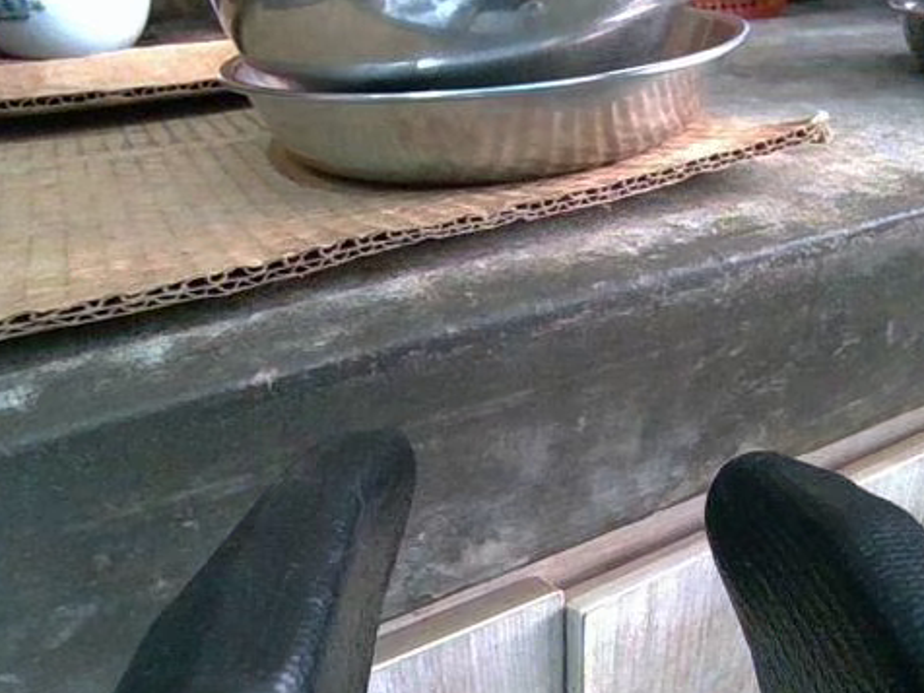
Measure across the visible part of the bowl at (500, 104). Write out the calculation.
Actual size: about 12.5 cm
Endpoints: (271, 129), (707, 82)
Apparent size = sqrt((707 - 271)^2 + (129 - 82)^2) = 439 px
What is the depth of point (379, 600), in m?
0.08
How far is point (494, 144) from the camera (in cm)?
20.2
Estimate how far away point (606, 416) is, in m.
0.19
